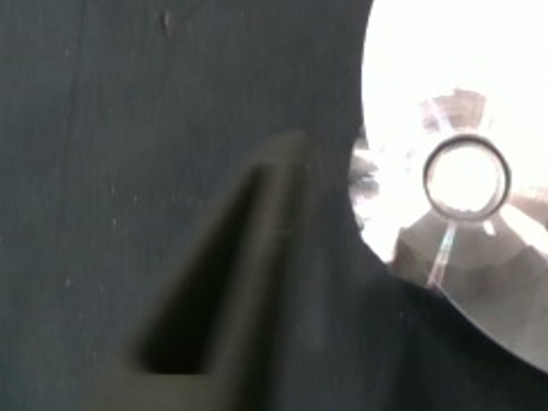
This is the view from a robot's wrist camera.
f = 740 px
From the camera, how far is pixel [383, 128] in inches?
The camera is 6.1 inches from pixel [383, 128].

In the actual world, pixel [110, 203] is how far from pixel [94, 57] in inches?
That's roughly 1.4 inches.

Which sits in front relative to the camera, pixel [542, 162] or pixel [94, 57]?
The closer one is pixel [542, 162].

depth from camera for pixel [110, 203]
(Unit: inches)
It's roughly 7.1 inches from the lens.

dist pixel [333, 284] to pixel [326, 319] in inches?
They're about 0.3 inches apart.

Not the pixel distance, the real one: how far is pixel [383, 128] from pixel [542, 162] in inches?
About 1.5 inches apart.

